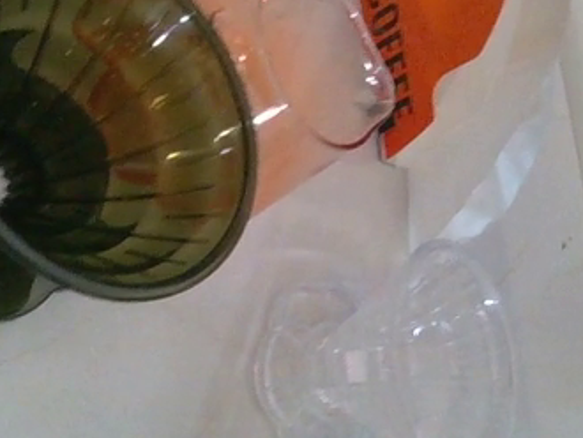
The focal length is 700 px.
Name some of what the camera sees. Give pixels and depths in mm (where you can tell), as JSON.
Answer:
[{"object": "dark olive dripper", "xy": [73, 117], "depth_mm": 240}, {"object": "clear dripper", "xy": [398, 371]}, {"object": "orange dripper", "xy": [310, 55], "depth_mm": 263}]

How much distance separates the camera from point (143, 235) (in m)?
0.220

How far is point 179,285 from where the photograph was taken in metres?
0.192

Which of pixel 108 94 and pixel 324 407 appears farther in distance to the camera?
pixel 324 407

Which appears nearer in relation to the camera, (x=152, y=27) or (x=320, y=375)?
(x=152, y=27)

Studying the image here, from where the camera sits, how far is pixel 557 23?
1.310 feet

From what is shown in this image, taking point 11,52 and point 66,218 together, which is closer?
point 11,52

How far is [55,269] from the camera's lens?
16.6 centimetres

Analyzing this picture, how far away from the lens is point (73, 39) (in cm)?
21.8

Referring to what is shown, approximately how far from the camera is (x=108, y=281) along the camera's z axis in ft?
0.581

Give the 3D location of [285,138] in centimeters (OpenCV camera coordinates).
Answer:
(-0.2, -2.9, 24.8)

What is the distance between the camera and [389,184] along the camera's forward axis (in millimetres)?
447

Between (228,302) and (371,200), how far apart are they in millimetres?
142

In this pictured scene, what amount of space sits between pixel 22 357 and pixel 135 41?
114 millimetres

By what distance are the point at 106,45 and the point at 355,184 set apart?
220 millimetres

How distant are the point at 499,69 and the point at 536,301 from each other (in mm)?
262

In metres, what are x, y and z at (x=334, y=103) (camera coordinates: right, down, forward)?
(0.017, -0.045, 0.268)

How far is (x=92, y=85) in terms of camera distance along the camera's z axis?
0.233 m
